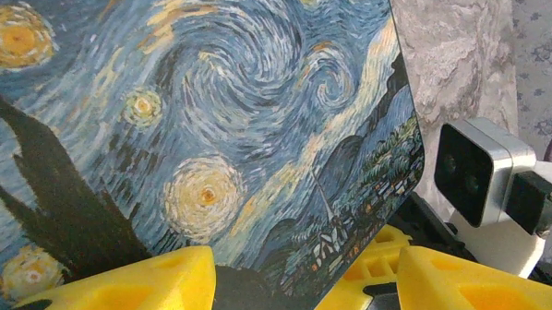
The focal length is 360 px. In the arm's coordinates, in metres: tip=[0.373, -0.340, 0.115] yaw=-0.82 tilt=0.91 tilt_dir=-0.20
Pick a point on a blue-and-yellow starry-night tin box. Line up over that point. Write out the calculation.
Blue-and-yellow starry-night tin box: at (212, 75)
Going straight down, the gripper lands at: (259, 250)
Gap right in the image ≈ -0.018 m
Gap up in the image ≈ 0.048 m
Image right, in the arm's axes = (cos(yaw), sin(yaw)) = (cos(-0.82), sin(-0.82)) = (0.682, -0.731)
Image up, in the arm's axes = (-sin(yaw), cos(yaw)) = (0.731, 0.682)
Move = gap right × image right + gap up × image up = -0.018 × (0.682, -0.731) + 0.048 × (0.731, 0.682) = (0.023, 0.046) m
Target = tip + move = (0.373, -0.340) + (0.023, 0.046) = (0.396, -0.294) m
Distance to move = √(0.023² + 0.046²) = 0.051 m
Lined up already (within 0.02 m)? 0.051 ≥ 0.02, so no
